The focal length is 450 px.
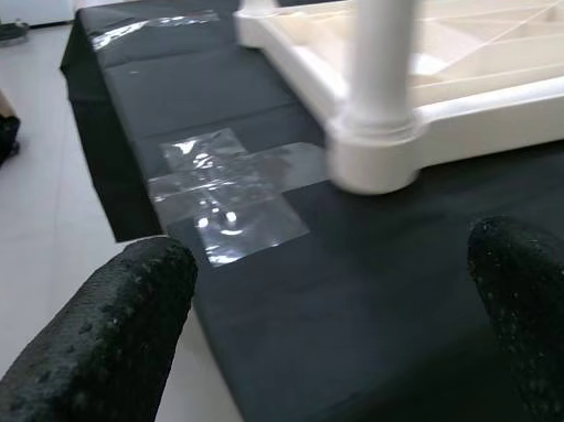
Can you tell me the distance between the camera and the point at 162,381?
8.5cm

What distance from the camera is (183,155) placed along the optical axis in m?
0.331

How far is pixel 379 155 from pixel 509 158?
0.105 metres

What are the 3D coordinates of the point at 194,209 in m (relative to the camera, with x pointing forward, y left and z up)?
(0.274, 0.052, 0.001)

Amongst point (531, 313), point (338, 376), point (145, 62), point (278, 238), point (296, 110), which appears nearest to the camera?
point (531, 313)

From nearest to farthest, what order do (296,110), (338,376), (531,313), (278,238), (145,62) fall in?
(531,313) → (338,376) → (278,238) → (296,110) → (145,62)

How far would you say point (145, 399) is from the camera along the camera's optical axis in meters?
0.075

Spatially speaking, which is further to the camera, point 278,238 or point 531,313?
point 278,238

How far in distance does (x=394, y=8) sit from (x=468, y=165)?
126mm

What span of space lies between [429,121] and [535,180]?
77mm

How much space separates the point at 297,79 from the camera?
15.82 inches

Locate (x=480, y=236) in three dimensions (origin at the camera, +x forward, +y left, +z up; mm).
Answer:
(94, -42, -5)

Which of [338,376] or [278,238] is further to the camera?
[278,238]

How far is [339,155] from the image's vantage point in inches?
10.47

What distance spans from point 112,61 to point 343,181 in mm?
389

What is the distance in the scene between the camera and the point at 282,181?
29.2 cm

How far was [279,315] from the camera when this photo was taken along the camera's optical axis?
0.661 ft

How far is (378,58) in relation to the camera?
8.87 inches

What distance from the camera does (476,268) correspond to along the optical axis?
3.81 inches

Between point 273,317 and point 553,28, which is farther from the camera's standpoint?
point 553,28

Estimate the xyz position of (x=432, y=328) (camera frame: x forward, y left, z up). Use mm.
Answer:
(188, -64, -50)

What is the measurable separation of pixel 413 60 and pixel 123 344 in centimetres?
21.4

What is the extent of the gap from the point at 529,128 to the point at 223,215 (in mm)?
209
